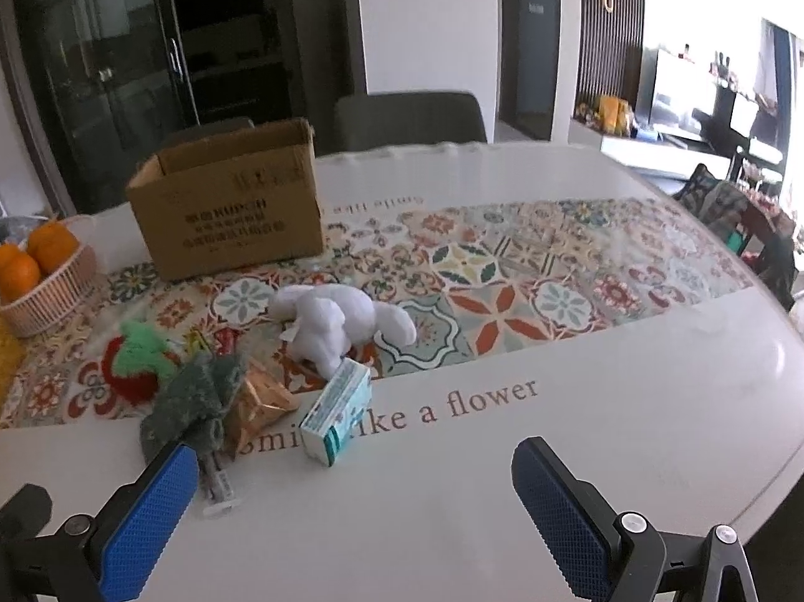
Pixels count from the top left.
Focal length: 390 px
1. Which of the cardboard box seen at 224,201 or the small carton seen at 325,429 would throw a shadow covering less area if both stood equally far from a single light?
[A] the small carton
[B] the cardboard box
[A]
2. If a lid made to fit the small carton seen at 325,429 were put over the cardboard box seen at 224,201, would it be too small?
[A] yes
[B] no
[A]
